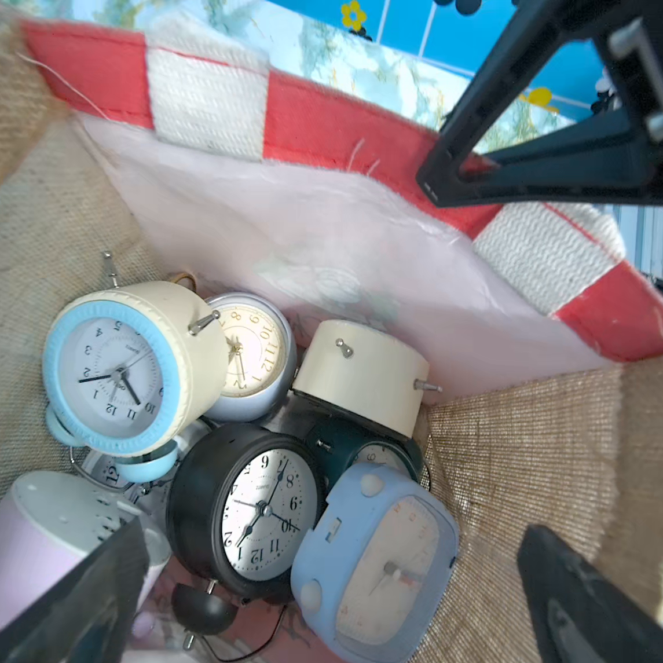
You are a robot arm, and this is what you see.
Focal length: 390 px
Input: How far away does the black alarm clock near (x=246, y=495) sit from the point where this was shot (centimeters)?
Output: 22.0 cm
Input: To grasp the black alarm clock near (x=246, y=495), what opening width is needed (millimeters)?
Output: 87 mm
